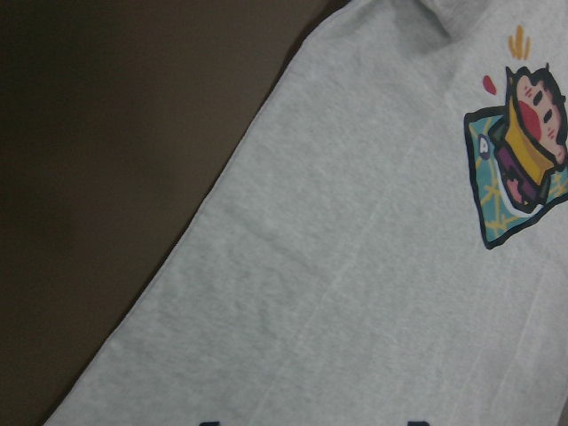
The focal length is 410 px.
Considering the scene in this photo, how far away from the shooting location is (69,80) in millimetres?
211

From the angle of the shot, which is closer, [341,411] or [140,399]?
[140,399]

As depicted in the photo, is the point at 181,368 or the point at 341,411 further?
the point at 341,411

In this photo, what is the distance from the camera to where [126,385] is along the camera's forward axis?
0.24 m

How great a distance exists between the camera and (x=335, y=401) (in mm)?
318

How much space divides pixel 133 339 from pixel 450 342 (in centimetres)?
28.9

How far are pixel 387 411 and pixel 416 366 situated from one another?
4.6 centimetres

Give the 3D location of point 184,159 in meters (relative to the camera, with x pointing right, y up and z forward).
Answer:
(-0.059, 0.033, 0.245)

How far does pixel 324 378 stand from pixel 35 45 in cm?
27.9

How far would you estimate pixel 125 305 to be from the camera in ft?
0.77

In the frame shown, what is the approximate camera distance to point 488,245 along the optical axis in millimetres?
406

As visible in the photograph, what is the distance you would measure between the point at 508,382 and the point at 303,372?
27.4 centimetres

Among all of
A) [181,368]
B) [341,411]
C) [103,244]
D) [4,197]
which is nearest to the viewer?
[4,197]

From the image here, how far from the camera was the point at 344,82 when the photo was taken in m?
0.30

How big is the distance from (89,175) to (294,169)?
129mm

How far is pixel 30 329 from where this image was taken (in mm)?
211

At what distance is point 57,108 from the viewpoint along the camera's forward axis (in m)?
0.21

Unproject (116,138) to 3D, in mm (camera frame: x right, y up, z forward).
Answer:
(-91, 42, 225)

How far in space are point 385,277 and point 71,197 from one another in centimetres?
23.6

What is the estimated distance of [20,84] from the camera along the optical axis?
20.0cm

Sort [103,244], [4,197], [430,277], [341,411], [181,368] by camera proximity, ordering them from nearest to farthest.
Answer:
1. [4,197]
2. [103,244]
3. [181,368]
4. [341,411]
5. [430,277]

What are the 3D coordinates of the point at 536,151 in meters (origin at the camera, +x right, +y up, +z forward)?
(0.269, 0.068, 0.439)
